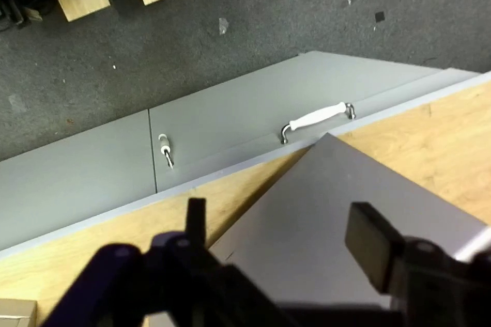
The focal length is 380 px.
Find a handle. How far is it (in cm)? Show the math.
Pixel: (328, 111)
Opposite edges: (289, 126), (346, 105)
Span in pixels = √((346 - 289)² + (126 - 105)²) = 61 px
Actual span ≈ 10.8 cm
Depth = focal length · actual span / span in pixels = 380 · 10.8 / 61 = 67.3 cm
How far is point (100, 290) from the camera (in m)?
0.10
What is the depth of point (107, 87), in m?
1.53
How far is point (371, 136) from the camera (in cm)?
60.3
